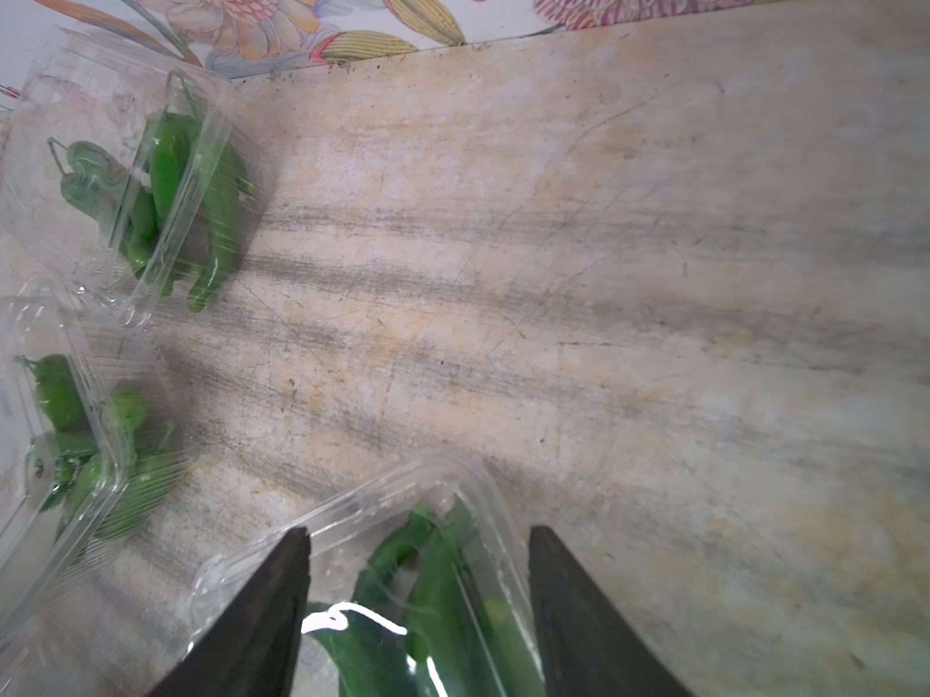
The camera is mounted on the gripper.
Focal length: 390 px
Need depth of the pepper near <56, 390> from the camera. -> 217 mm.
how much further forward from the gripper tips to the container near <79, 199> -> 194 mm.
Homework: in the wrist camera image, how far above or below the gripper axis is the container near <79, 199>? -> 48 mm up.
